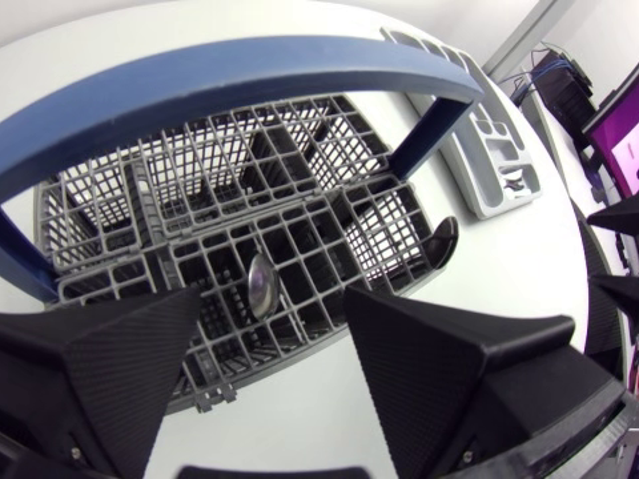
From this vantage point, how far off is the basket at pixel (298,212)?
around 0.160 m
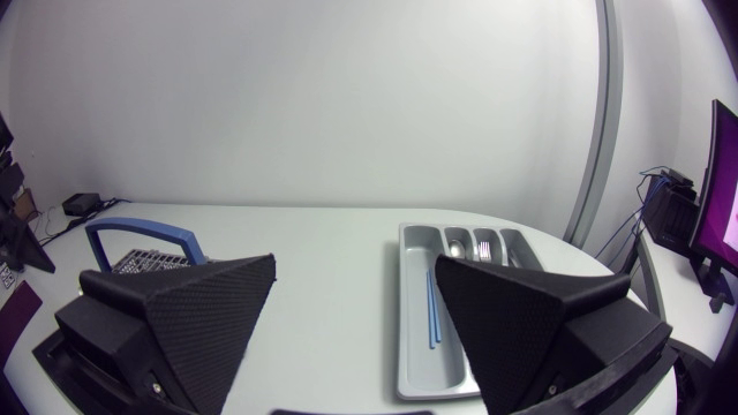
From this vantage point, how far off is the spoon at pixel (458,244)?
around 0.518 m
